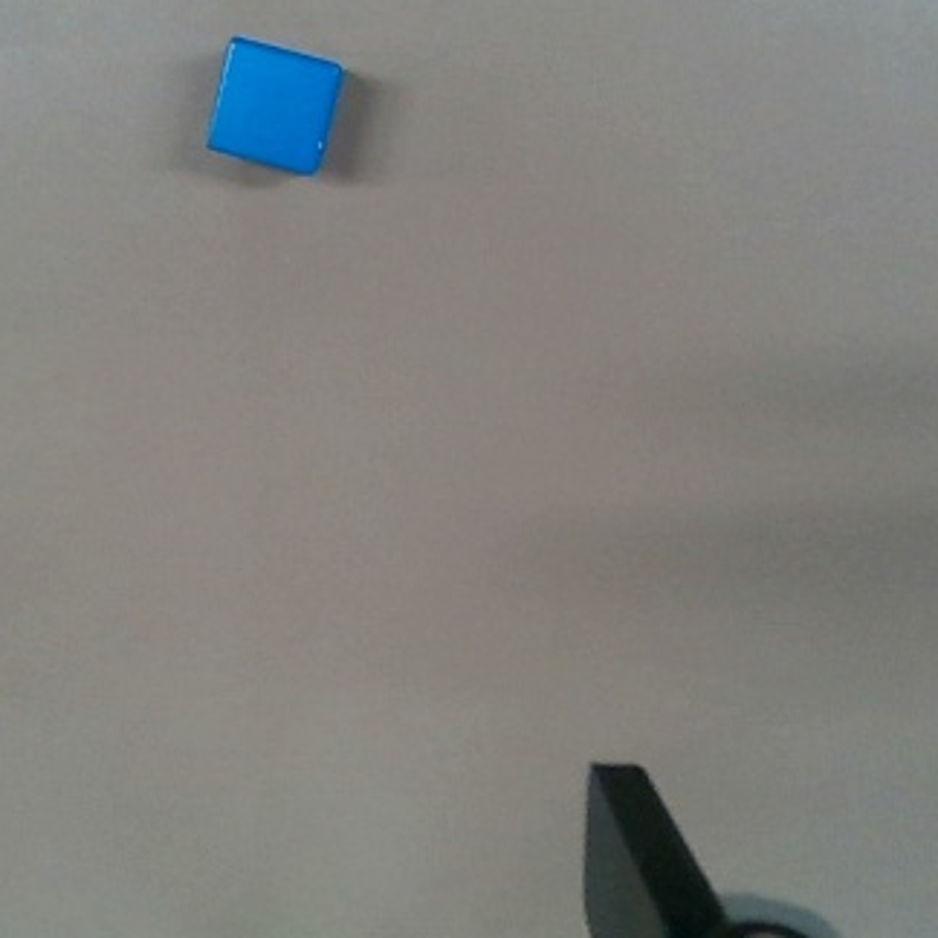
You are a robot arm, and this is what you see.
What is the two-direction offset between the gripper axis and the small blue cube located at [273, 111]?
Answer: Left 1.6 cm / up 14.0 cm
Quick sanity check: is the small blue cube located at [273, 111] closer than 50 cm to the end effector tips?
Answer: Yes
